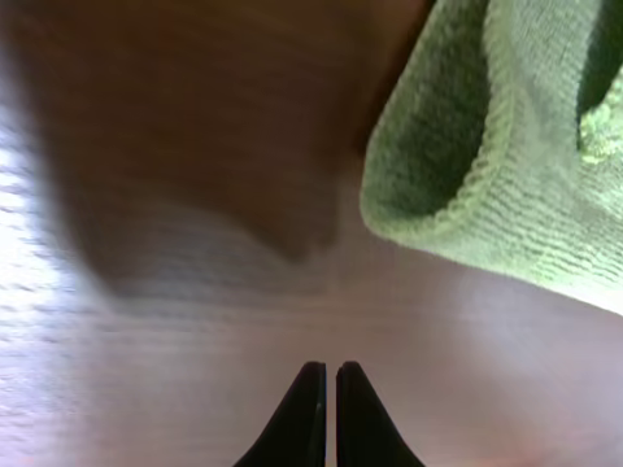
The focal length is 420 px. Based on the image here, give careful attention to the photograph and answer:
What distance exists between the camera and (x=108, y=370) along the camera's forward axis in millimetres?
107

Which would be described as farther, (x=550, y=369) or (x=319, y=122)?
(x=550, y=369)

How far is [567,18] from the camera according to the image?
0.097 m

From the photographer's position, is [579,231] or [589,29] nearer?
[589,29]

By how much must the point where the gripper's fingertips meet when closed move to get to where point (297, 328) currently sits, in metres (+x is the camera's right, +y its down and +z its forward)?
(-0.007, -0.006, 0.028)

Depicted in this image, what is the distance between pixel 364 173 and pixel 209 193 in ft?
0.116

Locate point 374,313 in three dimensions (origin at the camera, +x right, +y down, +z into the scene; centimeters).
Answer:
(2.0, 2.5, 13.1)

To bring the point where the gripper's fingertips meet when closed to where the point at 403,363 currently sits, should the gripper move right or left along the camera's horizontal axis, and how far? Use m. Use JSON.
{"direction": "right", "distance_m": 0.031}

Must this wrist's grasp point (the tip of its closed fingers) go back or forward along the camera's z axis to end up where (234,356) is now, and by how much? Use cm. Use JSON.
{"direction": "forward", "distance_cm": 2.5}

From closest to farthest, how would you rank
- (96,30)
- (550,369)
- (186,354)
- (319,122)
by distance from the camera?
(96,30) → (319,122) → (186,354) → (550,369)

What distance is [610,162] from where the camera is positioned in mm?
121

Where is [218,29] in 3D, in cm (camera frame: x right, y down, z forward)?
(-1.7, -3.7, 7.6)

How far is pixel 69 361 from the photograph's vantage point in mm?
102

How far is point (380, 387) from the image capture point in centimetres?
15.4

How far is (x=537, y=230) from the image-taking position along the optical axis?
0.109 m

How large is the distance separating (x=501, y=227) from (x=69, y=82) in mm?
95

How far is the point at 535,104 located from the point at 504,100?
1.4cm

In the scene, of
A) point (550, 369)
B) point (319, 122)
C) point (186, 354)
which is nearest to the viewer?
point (319, 122)

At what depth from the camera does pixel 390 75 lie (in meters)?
0.092

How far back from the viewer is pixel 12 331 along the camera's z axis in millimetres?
93

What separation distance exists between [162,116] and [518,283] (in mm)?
132

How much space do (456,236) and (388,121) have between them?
0.031m

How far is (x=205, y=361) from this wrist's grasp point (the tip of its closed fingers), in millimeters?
38

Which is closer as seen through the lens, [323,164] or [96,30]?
[96,30]

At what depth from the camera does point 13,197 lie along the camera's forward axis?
0.259ft

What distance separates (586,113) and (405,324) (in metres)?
0.082

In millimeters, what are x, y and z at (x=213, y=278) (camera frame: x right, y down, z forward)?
(-24, 11, 104)
